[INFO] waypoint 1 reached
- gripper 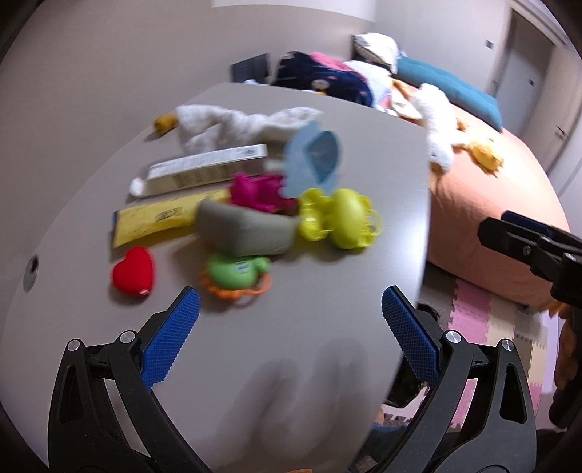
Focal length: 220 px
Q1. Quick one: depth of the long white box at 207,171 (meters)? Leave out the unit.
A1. 0.231

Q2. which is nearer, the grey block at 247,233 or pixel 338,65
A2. grey block at 247,233

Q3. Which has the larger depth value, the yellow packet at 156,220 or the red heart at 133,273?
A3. yellow packet

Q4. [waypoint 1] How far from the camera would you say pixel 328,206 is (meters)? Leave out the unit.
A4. 0.194

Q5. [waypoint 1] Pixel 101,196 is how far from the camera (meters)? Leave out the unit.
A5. 0.238

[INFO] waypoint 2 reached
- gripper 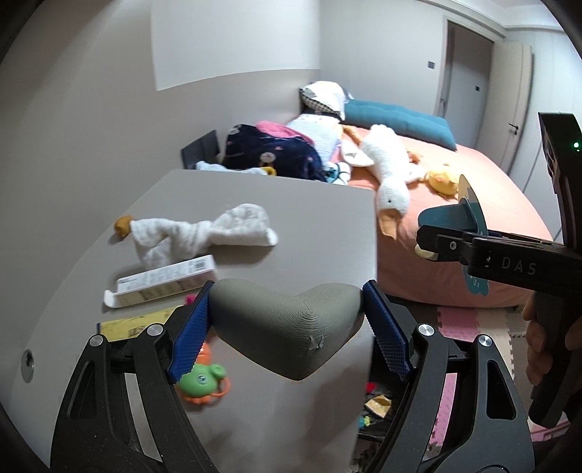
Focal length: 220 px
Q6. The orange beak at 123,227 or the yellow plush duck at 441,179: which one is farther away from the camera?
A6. yellow plush duck

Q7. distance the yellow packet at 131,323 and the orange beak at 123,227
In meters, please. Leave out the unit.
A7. 0.205

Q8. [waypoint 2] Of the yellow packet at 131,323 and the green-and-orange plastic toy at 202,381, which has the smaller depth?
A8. green-and-orange plastic toy

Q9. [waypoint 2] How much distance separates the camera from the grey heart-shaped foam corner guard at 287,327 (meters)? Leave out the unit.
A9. 0.080

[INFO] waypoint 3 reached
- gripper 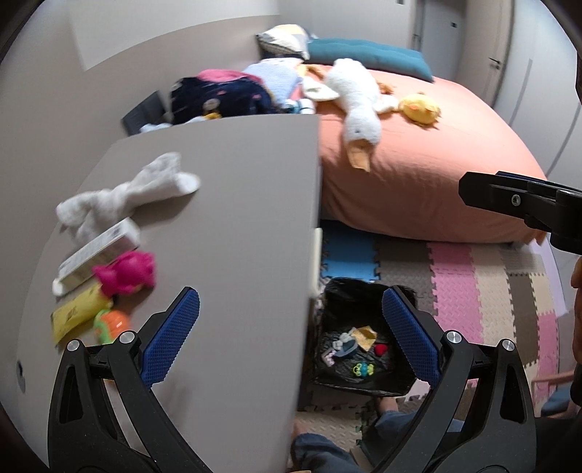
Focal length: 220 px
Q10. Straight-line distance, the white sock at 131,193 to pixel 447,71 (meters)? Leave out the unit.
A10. 4.252

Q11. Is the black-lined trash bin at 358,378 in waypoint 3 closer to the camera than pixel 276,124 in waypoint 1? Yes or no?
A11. No.

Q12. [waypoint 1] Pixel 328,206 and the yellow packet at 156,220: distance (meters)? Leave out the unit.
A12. 0.159

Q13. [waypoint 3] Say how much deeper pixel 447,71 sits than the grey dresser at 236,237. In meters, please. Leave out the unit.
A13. 2.040

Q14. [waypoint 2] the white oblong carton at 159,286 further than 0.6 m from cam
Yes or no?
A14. No.

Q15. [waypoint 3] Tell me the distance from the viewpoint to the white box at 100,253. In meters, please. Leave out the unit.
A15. 0.185

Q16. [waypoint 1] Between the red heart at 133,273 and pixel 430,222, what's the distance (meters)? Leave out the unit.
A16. 0.951

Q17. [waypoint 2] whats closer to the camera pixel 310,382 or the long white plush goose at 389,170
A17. pixel 310,382

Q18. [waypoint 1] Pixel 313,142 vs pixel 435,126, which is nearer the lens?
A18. pixel 313,142

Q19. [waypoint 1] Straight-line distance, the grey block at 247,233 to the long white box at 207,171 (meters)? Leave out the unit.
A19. 0.124

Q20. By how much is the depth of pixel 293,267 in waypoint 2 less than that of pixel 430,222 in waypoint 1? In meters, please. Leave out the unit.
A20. 0.507

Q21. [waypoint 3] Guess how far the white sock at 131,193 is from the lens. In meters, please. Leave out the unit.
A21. 0.216

